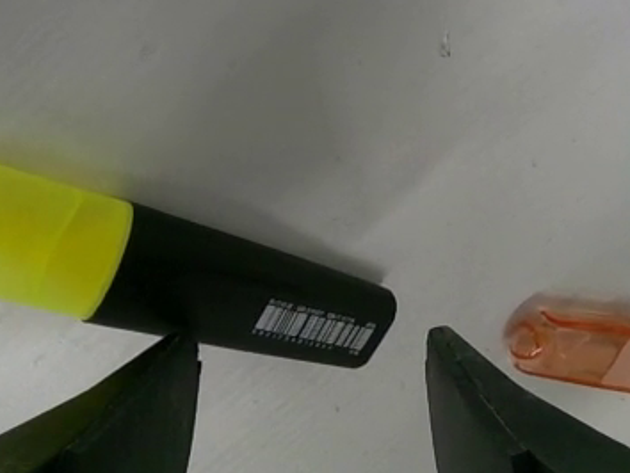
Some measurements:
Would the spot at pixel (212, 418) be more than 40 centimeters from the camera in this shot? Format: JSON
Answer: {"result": false}
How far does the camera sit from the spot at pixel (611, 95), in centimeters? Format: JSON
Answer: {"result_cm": 18.3}
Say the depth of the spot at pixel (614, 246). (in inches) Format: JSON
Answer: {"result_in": 8.4}
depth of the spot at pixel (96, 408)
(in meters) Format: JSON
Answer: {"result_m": 0.100}
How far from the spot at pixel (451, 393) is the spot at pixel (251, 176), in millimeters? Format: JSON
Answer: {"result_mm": 70}
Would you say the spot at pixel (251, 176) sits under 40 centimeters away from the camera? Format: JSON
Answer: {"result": true}
